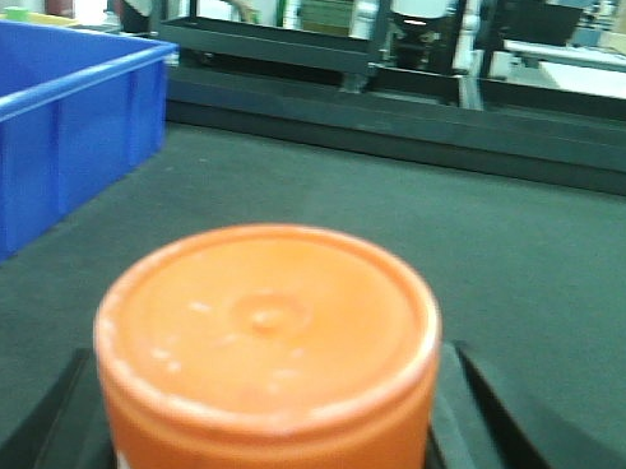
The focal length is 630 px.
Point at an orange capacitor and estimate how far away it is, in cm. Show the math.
Position in the image: (269, 376)
Endpoints: (101, 382), (435, 382)
Span in the image = 435 - 101 = 334 px
True span ≈ 4.0 cm
Distance = focal length · true span / span in the image = 630 · 4.0 / 334 = 7.5 cm
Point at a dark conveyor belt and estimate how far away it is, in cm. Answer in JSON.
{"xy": [518, 261], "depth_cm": 77.6}
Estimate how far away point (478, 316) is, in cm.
65.2
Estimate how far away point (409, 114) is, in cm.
107.4
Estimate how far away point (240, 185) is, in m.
0.918
